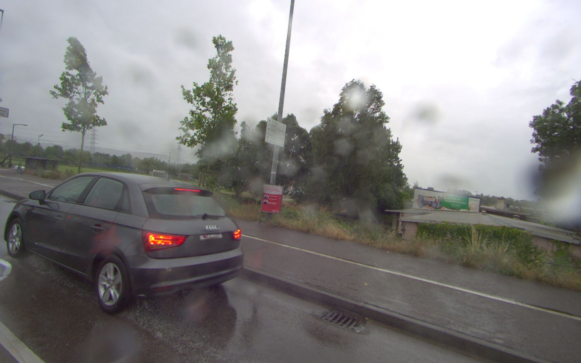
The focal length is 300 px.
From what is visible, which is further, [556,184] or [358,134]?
[358,134]

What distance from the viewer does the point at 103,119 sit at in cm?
1865

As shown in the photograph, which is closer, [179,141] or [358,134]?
[179,141]

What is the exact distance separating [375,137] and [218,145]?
2599 cm

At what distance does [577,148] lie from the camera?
23.3m

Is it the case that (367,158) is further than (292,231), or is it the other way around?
(367,158)

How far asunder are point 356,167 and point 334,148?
4821 mm

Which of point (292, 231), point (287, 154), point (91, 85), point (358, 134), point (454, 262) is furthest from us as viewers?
point (287, 154)

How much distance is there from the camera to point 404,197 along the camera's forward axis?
181 feet

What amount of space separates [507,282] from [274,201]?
252 inches

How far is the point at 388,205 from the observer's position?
56.8 meters

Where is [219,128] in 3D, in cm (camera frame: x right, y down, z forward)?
(-294, -237, 1212)

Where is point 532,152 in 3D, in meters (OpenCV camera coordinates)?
(22.26, -3.32, 27.63)

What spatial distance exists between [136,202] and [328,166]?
35646 mm

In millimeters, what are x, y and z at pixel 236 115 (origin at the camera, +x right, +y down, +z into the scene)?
(-2306, -2998, 12508)

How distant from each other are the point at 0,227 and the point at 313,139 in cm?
2872

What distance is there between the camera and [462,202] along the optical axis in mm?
49800

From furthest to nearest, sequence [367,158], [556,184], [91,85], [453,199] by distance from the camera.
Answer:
[453,199] → [367,158] → [556,184] → [91,85]

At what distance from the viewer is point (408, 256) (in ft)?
24.4

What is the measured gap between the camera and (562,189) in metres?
25.6

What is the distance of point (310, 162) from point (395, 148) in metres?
21.2

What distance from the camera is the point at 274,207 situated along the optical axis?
32.4 ft

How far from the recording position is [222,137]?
40.3 ft
